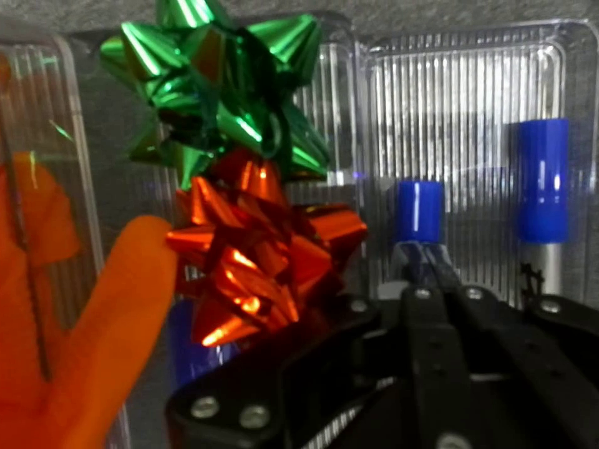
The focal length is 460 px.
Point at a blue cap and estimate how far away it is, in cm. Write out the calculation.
Location: (541, 133)
Endpoints: (542, 243), (543, 120)
Apparent span = √((543 − 542)² + (243 − 120)²) = 123 px
True span ≈ 4.4 cm
Depth = focal length × true span / apparent span = 460 × 4.4 / 123 = 16.5 cm
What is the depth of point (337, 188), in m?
0.18
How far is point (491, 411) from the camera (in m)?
0.09
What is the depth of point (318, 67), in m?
0.18
